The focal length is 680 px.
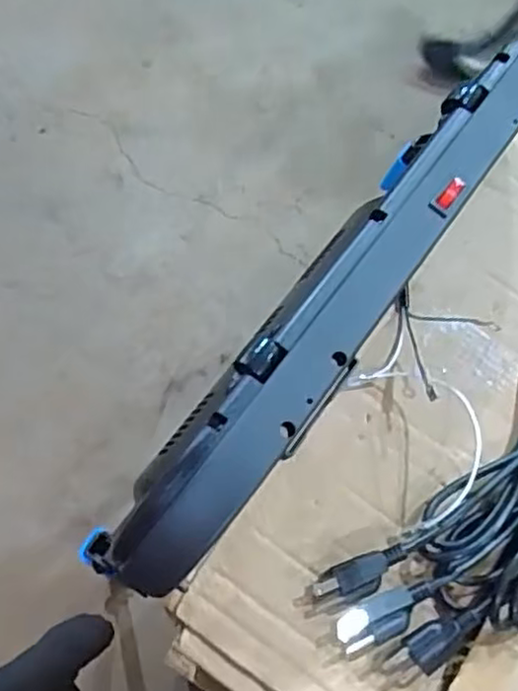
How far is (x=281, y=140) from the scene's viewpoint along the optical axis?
1693 millimetres

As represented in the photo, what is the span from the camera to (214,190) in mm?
1701

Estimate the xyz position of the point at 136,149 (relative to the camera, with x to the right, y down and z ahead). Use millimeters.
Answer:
(-302, -482, 1702)

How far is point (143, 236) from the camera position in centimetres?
158.5

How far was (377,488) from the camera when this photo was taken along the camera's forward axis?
48.6 centimetres

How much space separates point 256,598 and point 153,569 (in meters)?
0.117

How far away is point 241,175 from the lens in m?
1.678

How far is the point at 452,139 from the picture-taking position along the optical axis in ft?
1.432

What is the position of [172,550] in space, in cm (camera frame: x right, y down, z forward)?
(-4.5, 10.6, 34.8)

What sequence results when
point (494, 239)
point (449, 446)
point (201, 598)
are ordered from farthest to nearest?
point (494, 239) > point (449, 446) > point (201, 598)

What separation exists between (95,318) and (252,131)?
593 mm

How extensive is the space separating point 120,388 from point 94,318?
204 mm

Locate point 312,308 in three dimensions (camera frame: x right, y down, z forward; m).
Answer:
(0.030, -0.020, 0.384)

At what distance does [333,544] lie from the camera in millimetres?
469

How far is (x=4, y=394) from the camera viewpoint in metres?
1.469

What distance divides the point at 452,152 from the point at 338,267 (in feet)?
0.363

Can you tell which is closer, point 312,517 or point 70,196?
point 312,517

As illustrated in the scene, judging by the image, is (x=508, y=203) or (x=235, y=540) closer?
(x=235, y=540)

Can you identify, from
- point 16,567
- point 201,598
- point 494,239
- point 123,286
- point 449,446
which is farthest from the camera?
point 123,286

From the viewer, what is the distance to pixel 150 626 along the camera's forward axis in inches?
49.40

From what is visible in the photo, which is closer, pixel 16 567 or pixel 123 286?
pixel 16 567

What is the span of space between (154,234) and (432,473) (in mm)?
1211

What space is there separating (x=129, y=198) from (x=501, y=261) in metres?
1.199
